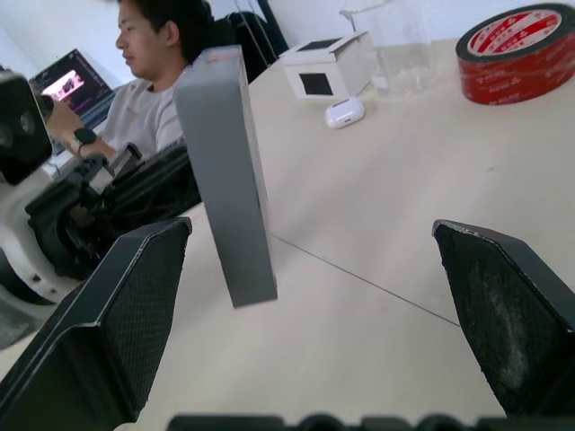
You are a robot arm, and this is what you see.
distance from camera to the lid at (229, 171)? Answer in cm. Answer: 9.2 cm.
How far back from the lens is the spot at (91, 261)? Answer in cm. Answer: 15.2 cm.
which one closer to camera, the spot at (52, 316) or the spot at (428, 83)? Answer: The spot at (52, 316).
Which sits closer to the camera, the spot at (130, 98) or the spot at (312, 49), in this frame? Answer: The spot at (312, 49).
How far off is the spot at (312, 75) from whoever took this picture? Answer in cm. Answer: 55.1 cm.
How far does the spot at (128, 158) lie from the point of view of this shot? Answer in cm. Answer: 19.3 cm.
How far off is the lid at (229, 171) from the spot at (312, 49)? Answer in cm. Answer: 49.9 cm.
